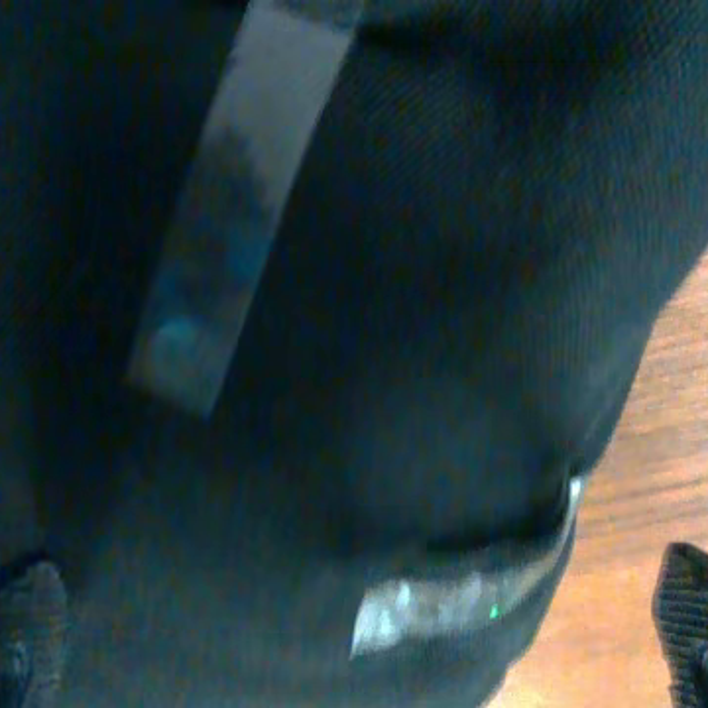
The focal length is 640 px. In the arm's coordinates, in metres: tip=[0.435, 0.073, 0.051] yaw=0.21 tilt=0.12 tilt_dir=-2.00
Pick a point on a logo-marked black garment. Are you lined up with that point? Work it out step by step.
Logo-marked black garment: at (366, 449)
Spot straight below the gripper: (364, 532)
Gap right in the picture: about 0.000 m
Gap up in the picture: about 0.013 m
Picture right, in the arm's axes = (cos(yaw), sin(yaw)) = (cos(0.21), sin(0.21)) = (0.978, 0.208)
Picture up, in the arm's axes = (-sin(yaw), cos(yaw)) = (-0.208, 0.978)
Move = gap right * picture right + gap up * picture up = 0.000 * (0.978, 0.208) + 0.013 * (-0.208, 0.978) = (-0.003, 0.013) m
Goal = tip + move = (0.435, 0.073) + (-0.003, 0.013) = (0.432, 0.086) m
Distance to move = sqrt((-0.003)^2 + 0.013^2) = 0.013 m
Lined up (within 0.02 m)? 0.013 < 0.02, so yes
